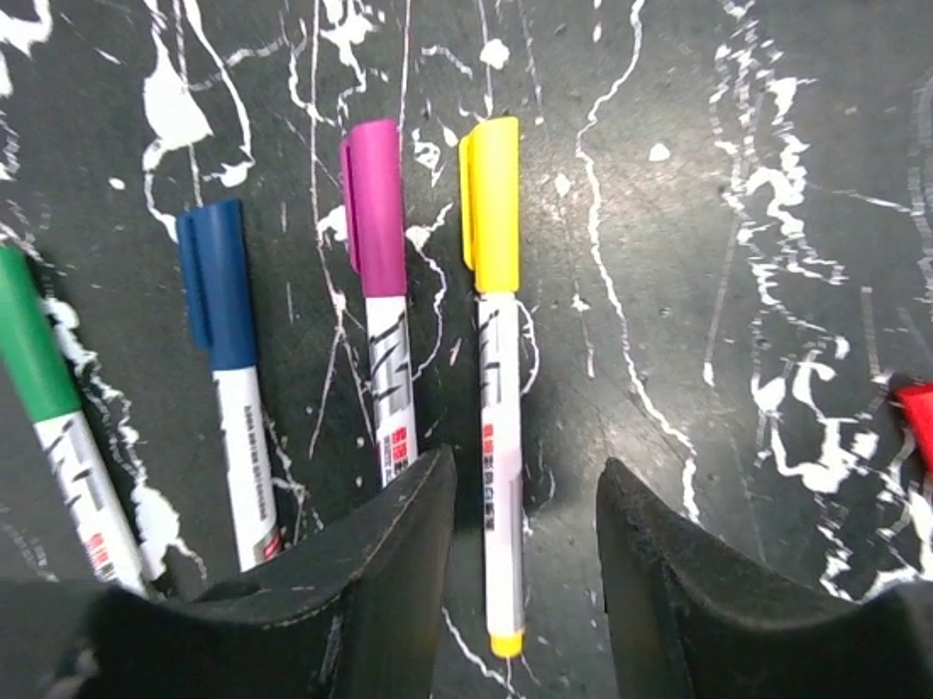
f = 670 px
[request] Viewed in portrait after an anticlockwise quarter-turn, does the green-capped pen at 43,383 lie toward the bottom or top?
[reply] Bottom
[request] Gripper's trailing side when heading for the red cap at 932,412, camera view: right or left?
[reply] Left
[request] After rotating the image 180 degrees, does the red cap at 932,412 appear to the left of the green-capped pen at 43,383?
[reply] Yes
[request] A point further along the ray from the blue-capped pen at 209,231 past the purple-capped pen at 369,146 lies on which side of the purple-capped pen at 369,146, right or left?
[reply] Right
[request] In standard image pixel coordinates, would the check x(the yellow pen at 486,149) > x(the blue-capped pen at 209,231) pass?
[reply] Yes
